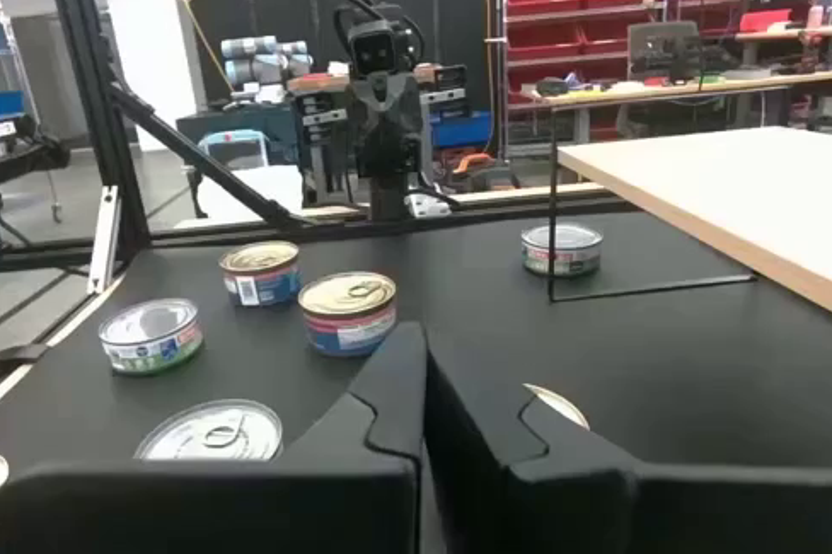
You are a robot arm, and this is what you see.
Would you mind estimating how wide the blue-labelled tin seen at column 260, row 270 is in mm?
76
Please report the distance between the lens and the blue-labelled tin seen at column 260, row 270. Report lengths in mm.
564
